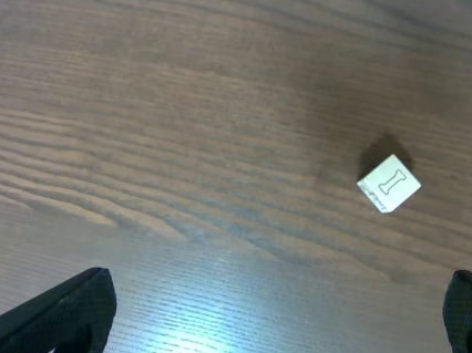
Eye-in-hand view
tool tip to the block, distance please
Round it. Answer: about 18 centimetres
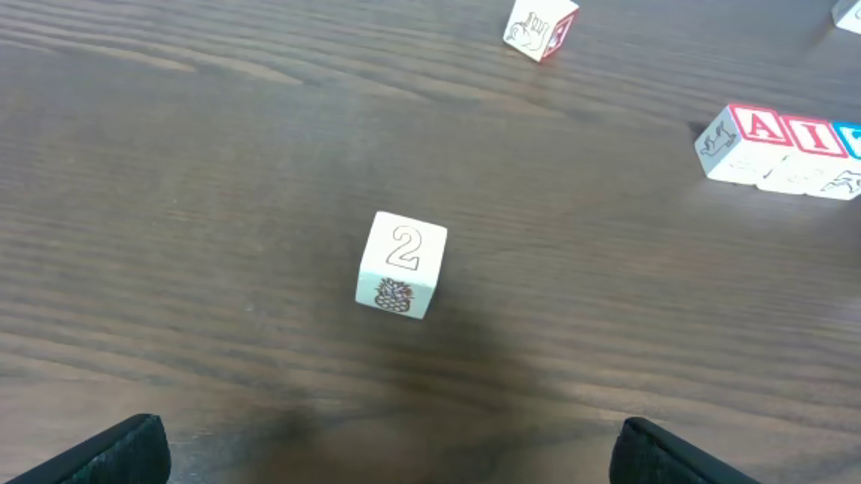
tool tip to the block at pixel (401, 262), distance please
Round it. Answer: about 10 centimetres
